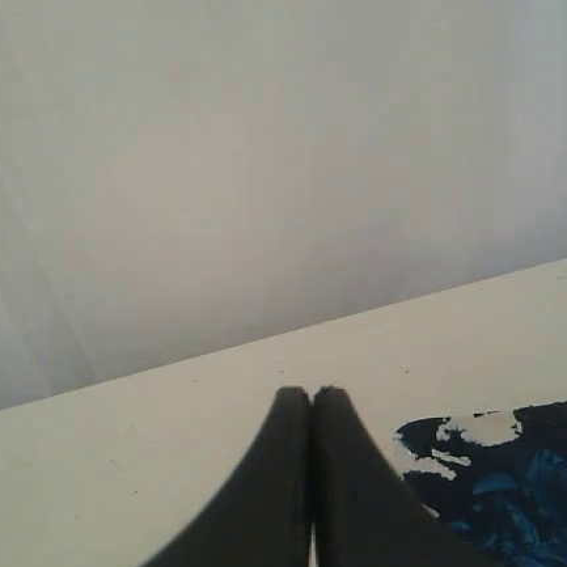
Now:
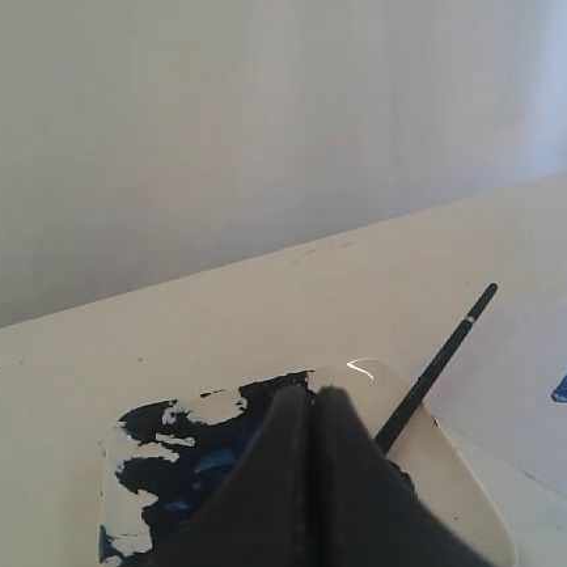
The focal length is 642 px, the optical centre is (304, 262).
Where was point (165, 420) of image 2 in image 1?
[440, 437]
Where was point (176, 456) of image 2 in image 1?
[453, 474]
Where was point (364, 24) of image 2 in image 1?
out of view
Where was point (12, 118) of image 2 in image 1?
[292, 146]
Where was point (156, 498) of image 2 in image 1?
[437, 515]
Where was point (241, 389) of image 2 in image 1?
[516, 412]
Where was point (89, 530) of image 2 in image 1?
hidden
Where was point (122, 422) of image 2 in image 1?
[399, 434]
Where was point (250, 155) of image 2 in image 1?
[514, 166]
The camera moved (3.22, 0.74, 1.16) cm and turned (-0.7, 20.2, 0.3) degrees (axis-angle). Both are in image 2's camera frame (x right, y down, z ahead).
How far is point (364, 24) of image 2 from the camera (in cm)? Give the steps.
Match in image 1: out of view, so can't triangulate
Estimated depth ≈ 74.1 cm
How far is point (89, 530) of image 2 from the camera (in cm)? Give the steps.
Match in image 1: hidden, so can't triangulate
Estimated depth ≈ 41.9 cm
